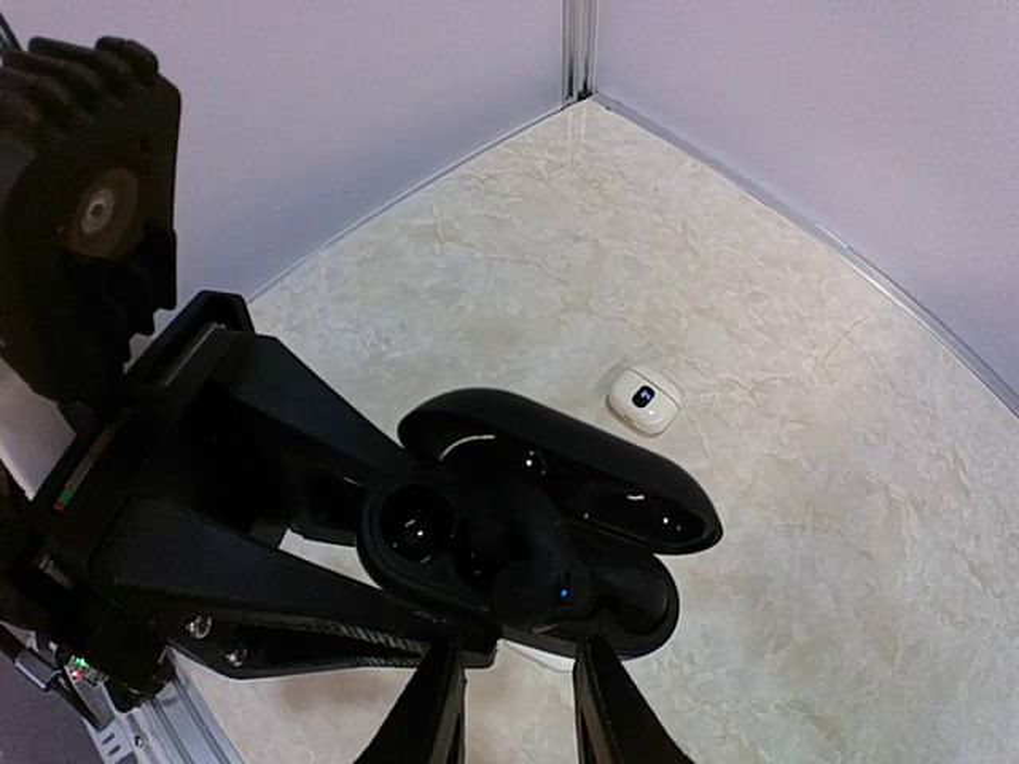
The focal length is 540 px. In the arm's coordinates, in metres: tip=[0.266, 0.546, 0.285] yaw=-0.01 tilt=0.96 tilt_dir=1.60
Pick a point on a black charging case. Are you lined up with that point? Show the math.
Black charging case: at (637, 510)
Going straight down, the gripper lands at: (541, 664)
Offset right in the picture ≈ 0.024 m
Offset up in the picture ≈ 0.027 m
Picture right, in the arm's axes = (cos(yaw), sin(yaw)) = (cos(-0.01), sin(-0.01)) = (1.000, -0.010)
Picture up, in the arm's axes = (-sin(yaw), cos(yaw)) = (0.010, 1.000)
Move = offset right * picture right + offset up * picture up = 0.024 * (1.000, -0.010) + 0.027 * (0.010, 1.000) = (0.024, 0.027) m
Target = tip + move = (0.266, 0.546) + (0.024, 0.027) = (0.290, 0.573) m
Distance to move = sqrt(0.024^2 + 0.027^2) = 0.036 m
Lined up (within 0.02 m)? 0.036 >= 0.02, so no
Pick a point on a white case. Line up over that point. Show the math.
White case: at (645, 400)
Going straight down, the gripper lands at: (541, 664)
Offset right in the picture ≈ 0.086 m
Offset up in the picture ≈ 0.185 m
Picture right, in the arm's axes = (cos(yaw), sin(yaw)) = (cos(-0.01), sin(-0.01)) = (1.000, -0.010)
Picture up, in the arm's axes = (-sin(yaw), cos(yaw)) = (0.010, 1.000)
Move = offset right * picture right + offset up * picture up = 0.086 * (1.000, -0.010) + 0.185 * (0.010, 1.000) = (0.088, 0.184) m
Target = tip + move = (0.266, 0.546) + (0.088, 0.184) = (0.354, 0.730) m
Distance to move = sqrt(0.088^2 + 0.184^2) = 0.204 m
Lined up to begin with (within 0.02 m)? 0.204 >= 0.02, so no
